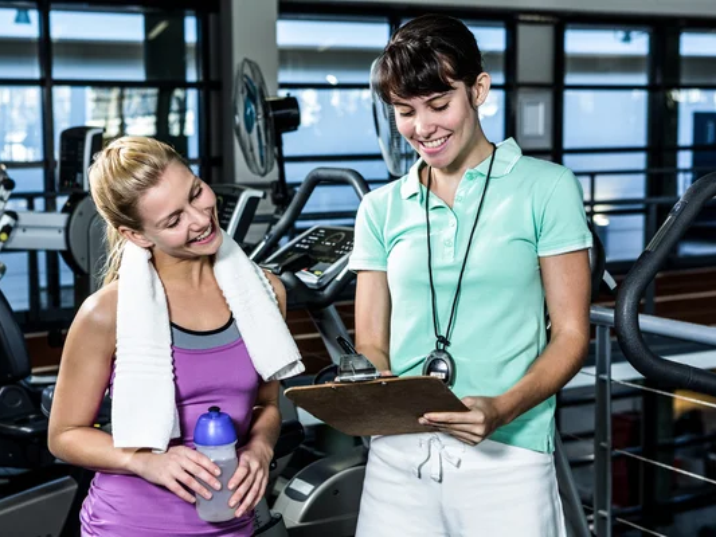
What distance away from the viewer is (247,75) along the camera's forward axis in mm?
4203

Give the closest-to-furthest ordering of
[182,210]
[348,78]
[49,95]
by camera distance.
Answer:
[182,210] → [49,95] → [348,78]

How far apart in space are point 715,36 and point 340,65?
4.04m

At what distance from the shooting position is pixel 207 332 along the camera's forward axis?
1.48 m

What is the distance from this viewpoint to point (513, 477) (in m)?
1.43

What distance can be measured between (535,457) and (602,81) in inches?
380

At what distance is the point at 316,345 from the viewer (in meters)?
6.72

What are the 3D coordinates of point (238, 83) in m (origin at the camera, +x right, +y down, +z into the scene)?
(-0.47, -0.73, 4.33)

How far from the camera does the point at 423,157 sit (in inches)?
58.2

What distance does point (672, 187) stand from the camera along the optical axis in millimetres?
10509

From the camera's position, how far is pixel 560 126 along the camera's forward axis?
10.1 meters

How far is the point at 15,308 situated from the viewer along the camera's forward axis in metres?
8.11

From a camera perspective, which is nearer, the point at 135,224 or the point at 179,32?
the point at 135,224

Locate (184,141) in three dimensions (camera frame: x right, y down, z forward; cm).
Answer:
(-141, -104, 889)

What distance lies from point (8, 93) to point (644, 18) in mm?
5853

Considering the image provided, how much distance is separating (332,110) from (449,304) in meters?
8.27

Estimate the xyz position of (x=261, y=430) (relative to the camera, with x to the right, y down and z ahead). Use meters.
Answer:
(-0.14, 0.23, 1.54)

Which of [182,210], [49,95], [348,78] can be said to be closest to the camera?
[182,210]

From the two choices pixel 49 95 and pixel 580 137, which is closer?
pixel 49 95

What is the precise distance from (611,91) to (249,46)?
3.92 m

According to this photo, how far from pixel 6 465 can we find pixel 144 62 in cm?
578

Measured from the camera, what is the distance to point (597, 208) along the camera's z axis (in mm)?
10399
